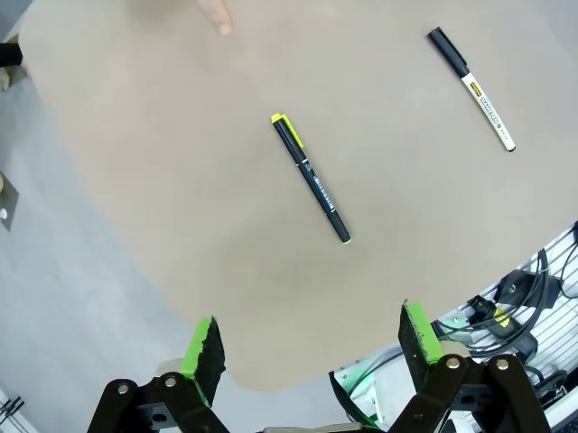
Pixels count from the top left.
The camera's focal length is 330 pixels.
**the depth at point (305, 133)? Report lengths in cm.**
28.5 cm

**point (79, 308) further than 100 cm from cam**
Yes

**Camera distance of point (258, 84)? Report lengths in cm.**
27.3 cm

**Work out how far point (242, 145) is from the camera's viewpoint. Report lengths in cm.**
29.2 cm

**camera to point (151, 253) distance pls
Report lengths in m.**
0.333 m

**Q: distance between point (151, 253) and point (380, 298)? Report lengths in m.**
0.251 m

